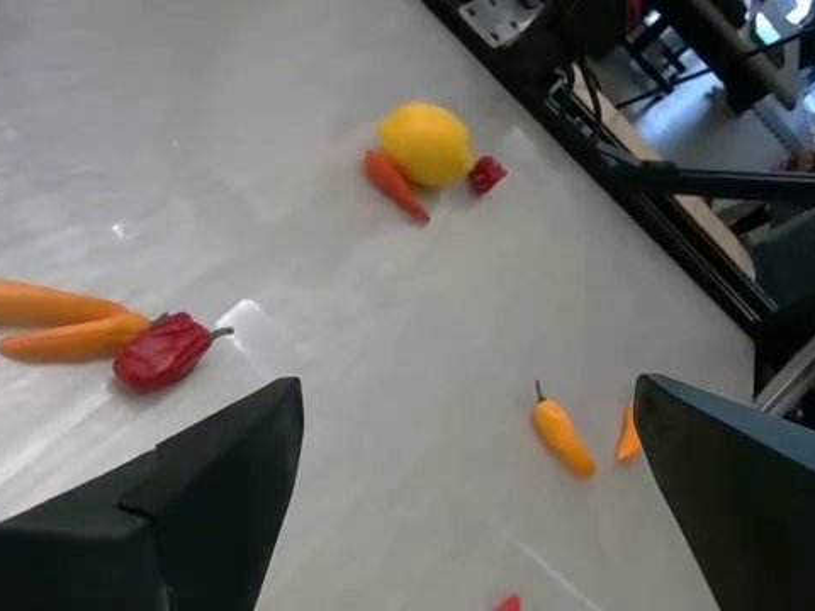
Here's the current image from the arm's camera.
Relative to my fingers, the small red pepper at (160, 357) is on my left.
Along the gripper's pointing direction, the small red pepper at (160, 357) lies ahead of the fingertips by 3.9 in.
